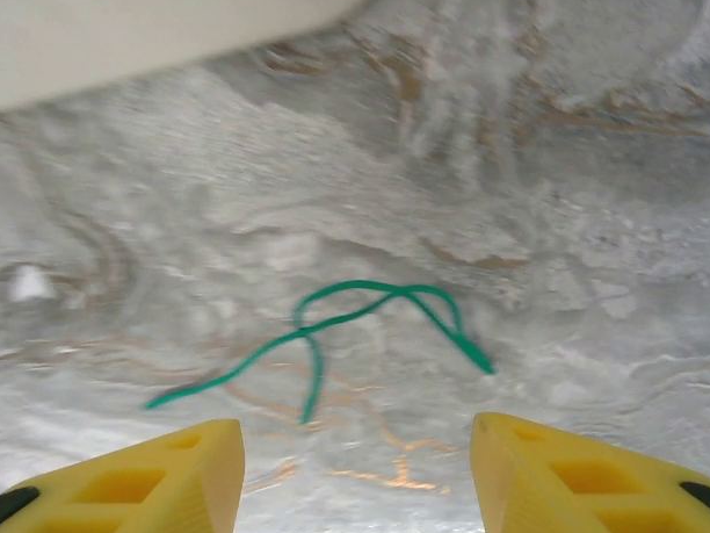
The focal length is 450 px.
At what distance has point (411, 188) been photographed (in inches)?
7.12

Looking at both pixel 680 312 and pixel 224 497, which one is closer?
pixel 224 497

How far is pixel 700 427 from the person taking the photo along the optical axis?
0.155 meters

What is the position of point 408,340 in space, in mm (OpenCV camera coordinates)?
(21, 29, 177)

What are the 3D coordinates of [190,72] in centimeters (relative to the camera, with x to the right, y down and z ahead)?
(-7.5, -8.9, 20.5)

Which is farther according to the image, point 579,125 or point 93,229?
point 93,229

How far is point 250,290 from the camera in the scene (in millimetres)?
192

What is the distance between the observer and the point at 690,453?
0.507ft

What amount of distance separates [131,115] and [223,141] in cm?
5.0

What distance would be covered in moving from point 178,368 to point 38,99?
0.462 ft

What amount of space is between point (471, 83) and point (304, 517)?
0.608 ft

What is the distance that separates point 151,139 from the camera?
0.680ft

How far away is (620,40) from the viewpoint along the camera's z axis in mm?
169

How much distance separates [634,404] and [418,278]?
8.8 centimetres

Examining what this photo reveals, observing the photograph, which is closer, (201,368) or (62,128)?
(201,368)

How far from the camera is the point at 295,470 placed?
18.2cm

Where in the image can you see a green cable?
[347, 318]

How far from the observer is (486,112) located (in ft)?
0.581
